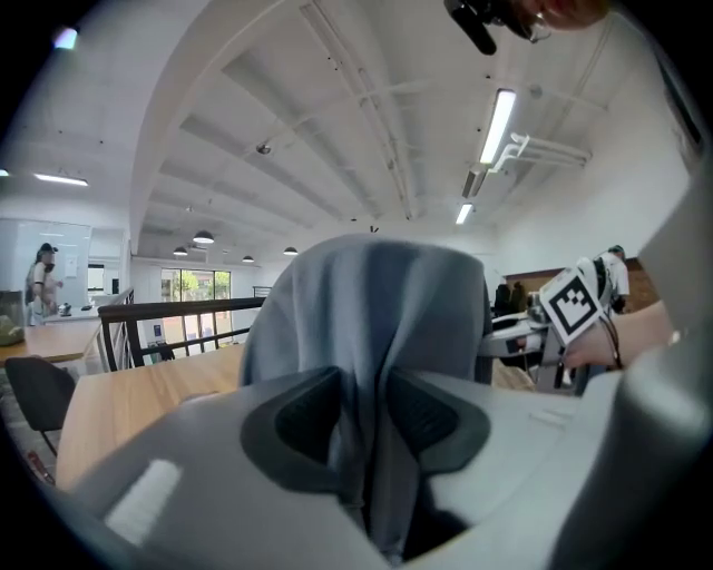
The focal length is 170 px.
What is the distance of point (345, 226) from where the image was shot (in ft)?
19.66

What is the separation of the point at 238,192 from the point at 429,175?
15.701ft

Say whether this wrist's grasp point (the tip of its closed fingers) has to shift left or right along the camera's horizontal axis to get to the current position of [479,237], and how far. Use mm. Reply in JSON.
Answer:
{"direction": "right", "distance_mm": 3760}

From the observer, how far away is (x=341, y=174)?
326.2cm

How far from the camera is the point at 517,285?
11.501 ft

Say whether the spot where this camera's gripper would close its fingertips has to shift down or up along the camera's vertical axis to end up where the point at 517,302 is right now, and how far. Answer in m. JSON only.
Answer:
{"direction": "down", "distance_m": 0.426}

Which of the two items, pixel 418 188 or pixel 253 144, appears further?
pixel 418 188

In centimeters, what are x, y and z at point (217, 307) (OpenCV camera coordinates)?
(-92.7, 15.3, 87.9)

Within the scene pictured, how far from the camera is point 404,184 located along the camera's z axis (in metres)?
3.35

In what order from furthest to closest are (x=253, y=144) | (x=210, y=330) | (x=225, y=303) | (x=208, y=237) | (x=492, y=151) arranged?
(x=210, y=330)
(x=208, y=237)
(x=253, y=144)
(x=492, y=151)
(x=225, y=303)

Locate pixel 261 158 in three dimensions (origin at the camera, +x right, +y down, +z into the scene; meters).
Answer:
(-2.065, -2.581, 2.655)

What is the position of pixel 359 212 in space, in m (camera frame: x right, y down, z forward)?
(-0.094, -2.547, 5.635)

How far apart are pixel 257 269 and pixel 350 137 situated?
21.836 feet

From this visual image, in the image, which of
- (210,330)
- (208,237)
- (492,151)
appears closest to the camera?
(492,151)

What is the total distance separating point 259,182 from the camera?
3388mm

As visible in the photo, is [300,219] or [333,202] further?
[300,219]

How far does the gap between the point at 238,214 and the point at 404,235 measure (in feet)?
18.29

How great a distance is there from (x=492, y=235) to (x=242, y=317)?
10119 mm

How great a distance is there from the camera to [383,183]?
374.3cm

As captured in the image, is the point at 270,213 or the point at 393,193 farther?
the point at 270,213

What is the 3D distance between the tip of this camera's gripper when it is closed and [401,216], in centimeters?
594.6

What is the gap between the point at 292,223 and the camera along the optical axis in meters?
5.66

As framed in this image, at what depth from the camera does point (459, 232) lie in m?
4.83

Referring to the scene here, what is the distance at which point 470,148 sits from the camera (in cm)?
207.2

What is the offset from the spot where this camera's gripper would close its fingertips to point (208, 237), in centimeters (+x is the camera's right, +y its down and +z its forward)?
(-358.6, -114.3, 293.3)

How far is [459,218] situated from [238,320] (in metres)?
9.01

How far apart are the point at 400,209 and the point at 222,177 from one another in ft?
16.85
